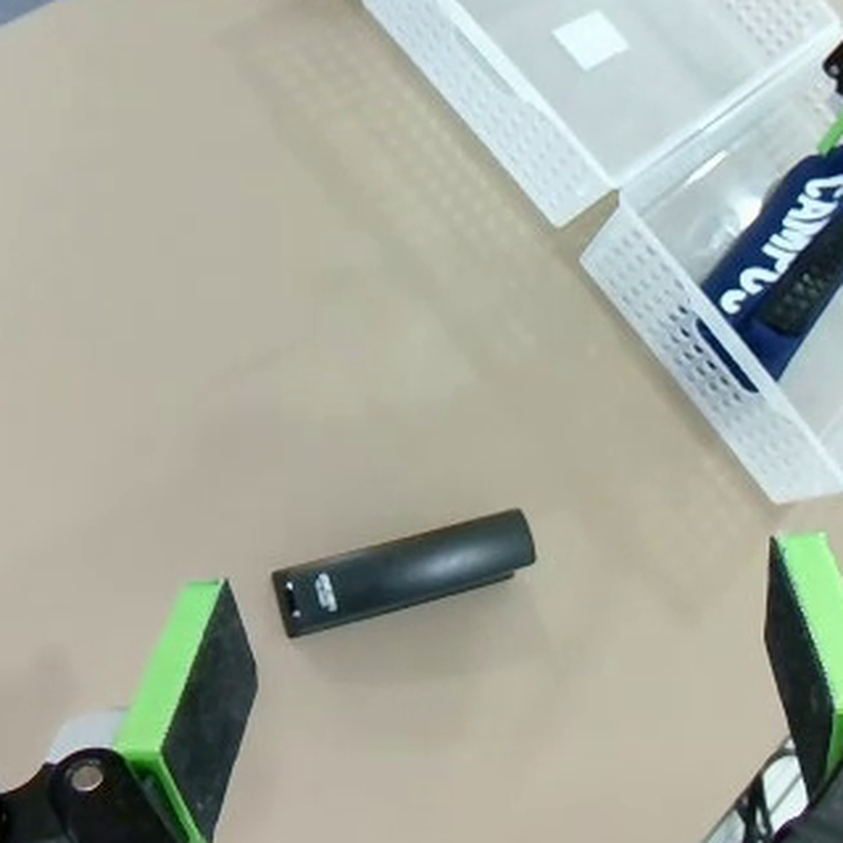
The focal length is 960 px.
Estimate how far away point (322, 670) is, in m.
0.43
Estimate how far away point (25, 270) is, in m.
0.46
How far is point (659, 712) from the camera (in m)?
0.47
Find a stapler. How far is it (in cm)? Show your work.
Location: (404, 572)
Edges: (281, 606), (533, 539)
Apparent size = sqrt((533 - 281)**2 + (606 - 539)**2) = 261 px
True size ~ 11.9 cm
Depth = focal length * true size / apparent size = 960 * 11.9 / 261 = 43.8 cm
